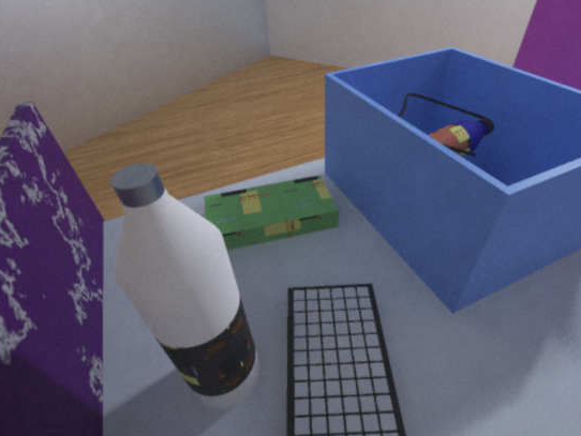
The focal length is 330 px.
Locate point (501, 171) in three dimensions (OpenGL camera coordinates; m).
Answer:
(0.425, 0.093, -0.649)

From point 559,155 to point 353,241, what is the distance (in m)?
0.372

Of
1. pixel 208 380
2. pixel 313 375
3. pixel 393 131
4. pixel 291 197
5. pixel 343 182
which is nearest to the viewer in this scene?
pixel 208 380

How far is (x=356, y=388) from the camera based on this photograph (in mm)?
396

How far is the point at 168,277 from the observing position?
0.247 m

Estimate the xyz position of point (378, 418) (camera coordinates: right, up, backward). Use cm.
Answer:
(10.0, -22.5, -37.1)

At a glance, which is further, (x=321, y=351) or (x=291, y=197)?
(x=291, y=197)

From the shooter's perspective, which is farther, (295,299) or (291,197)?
(291,197)

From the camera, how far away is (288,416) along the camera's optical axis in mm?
381

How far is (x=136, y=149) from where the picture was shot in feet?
7.526

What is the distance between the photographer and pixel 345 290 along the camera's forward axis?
1.622 ft

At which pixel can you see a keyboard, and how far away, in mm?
(341, 385), 400 mm

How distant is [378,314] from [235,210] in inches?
12.08

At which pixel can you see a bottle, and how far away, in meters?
(183,288), 0.252 meters

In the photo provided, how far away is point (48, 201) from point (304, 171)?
47.4 centimetres

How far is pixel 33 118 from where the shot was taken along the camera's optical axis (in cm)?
50.7

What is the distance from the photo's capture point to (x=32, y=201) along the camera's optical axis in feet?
1.371

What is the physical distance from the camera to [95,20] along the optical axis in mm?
2206

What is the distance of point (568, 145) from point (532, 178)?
0.275 metres

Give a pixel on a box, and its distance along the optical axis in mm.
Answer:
(271, 211), 601 mm
